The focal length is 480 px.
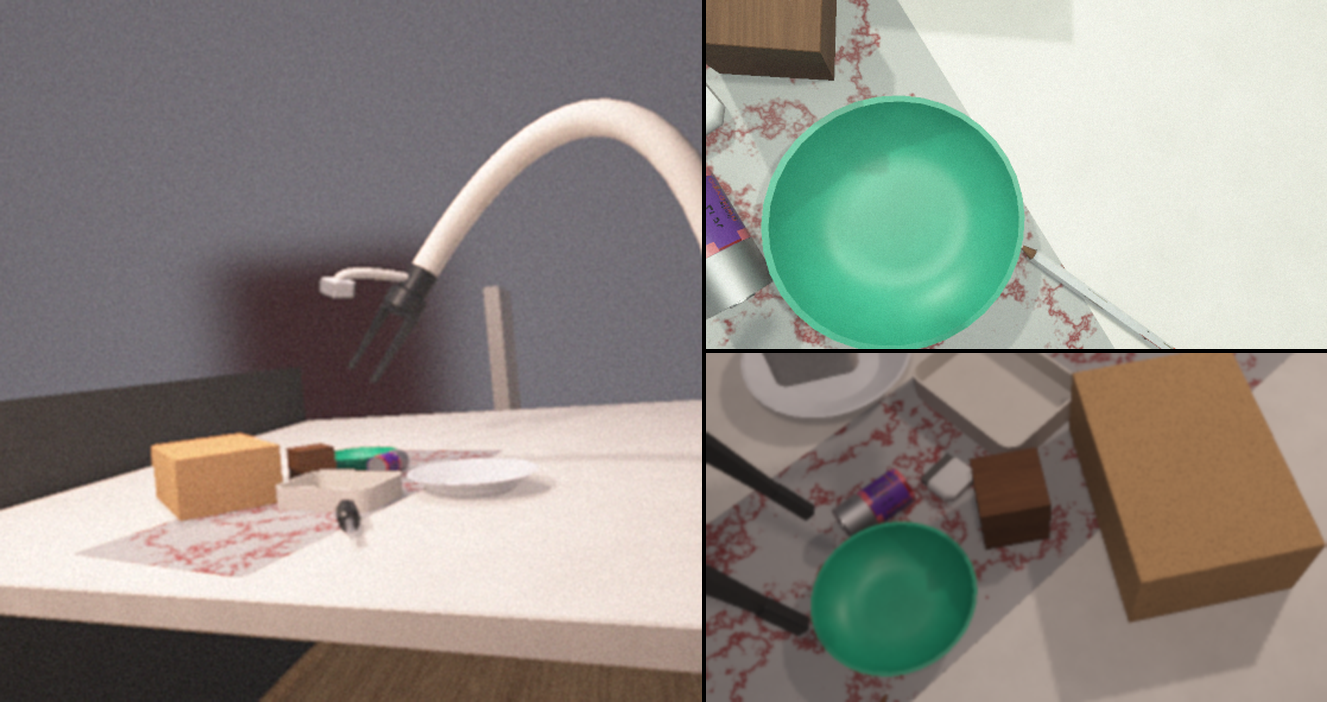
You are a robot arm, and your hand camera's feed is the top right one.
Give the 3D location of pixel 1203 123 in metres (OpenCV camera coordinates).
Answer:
(0.123, -0.034, 0.313)

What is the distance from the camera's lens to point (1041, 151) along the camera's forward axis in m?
0.28

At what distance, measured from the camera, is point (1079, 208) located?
0.945 feet

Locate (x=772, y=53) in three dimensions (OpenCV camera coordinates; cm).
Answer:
(-10.4, -5.2, 20.5)

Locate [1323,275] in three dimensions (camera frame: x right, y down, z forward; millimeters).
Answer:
(212, 70, 332)

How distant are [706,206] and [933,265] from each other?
109mm

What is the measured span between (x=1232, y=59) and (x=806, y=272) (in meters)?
0.29

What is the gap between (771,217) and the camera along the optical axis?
0.730ft

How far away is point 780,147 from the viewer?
247mm

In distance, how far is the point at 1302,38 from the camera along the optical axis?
33.6 centimetres

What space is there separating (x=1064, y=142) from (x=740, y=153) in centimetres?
17.4

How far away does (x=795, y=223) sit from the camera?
9.26 inches

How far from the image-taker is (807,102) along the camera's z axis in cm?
25.1

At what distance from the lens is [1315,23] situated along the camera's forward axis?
13.36 inches

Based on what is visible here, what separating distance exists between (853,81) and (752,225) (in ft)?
0.29

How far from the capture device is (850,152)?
0.25 metres
